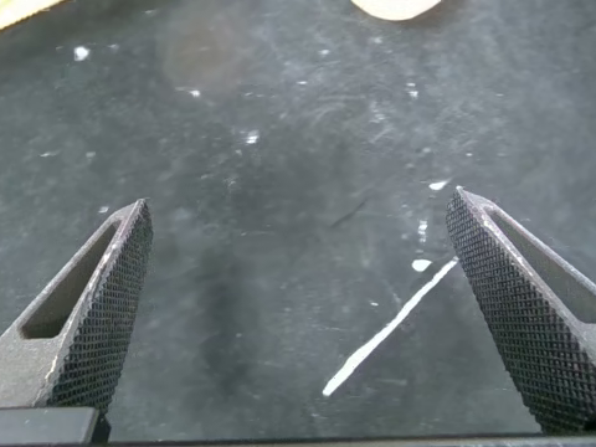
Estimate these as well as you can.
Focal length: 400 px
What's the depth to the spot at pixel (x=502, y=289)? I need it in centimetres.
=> Approx. 9.4 centimetres
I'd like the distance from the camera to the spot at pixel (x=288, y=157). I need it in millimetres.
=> Approx. 202 millimetres
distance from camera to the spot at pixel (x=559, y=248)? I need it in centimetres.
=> Approx. 23.8 centimetres
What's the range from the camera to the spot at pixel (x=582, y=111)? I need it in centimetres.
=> Approx. 26.8 centimetres
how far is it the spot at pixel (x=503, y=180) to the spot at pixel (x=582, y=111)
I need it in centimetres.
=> Approx. 8.5 centimetres
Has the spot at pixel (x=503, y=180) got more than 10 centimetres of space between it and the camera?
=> Yes
